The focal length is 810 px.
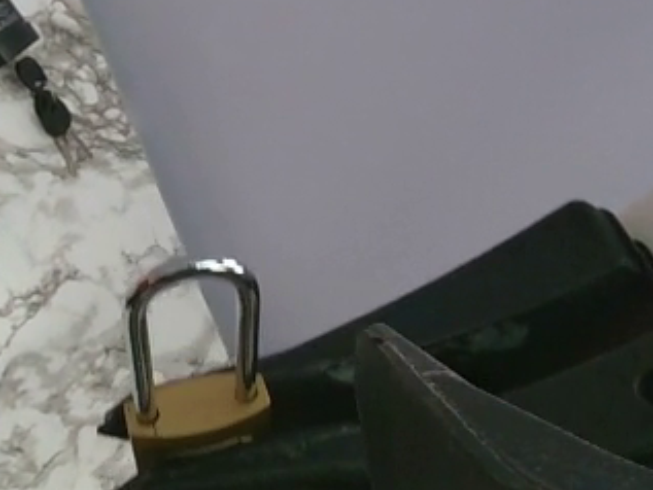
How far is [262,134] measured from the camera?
74.9 centimetres

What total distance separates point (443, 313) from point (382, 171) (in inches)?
21.15

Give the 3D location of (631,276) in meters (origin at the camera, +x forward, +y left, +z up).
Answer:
(0.190, -0.067, -0.007)

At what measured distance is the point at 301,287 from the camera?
2.568 ft

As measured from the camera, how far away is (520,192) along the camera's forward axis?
69.4 centimetres

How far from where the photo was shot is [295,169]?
74.8 centimetres

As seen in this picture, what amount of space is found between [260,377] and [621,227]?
0.091m

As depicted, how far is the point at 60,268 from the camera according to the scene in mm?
597

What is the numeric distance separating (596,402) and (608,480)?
99 millimetres

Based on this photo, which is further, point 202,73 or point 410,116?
point 202,73

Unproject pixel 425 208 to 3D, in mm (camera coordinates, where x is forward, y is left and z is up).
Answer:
(723, -83, 31)

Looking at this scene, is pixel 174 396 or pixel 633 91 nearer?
pixel 174 396

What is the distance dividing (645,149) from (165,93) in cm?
41.6

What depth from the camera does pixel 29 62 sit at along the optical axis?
0.599m

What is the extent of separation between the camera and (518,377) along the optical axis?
202 mm

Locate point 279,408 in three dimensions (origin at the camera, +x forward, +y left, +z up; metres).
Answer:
(0.184, 0.011, -0.037)

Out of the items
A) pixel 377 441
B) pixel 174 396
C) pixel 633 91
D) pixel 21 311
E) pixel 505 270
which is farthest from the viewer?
pixel 633 91

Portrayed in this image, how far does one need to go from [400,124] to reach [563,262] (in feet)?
1.722

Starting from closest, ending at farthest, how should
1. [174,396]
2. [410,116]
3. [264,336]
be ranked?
[174,396] → [410,116] → [264,336]

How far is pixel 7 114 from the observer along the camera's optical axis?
58.8cm

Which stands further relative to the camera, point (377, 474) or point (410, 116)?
point (410, 116)

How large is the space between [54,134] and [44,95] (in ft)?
0.105

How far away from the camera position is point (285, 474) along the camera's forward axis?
0.169 m
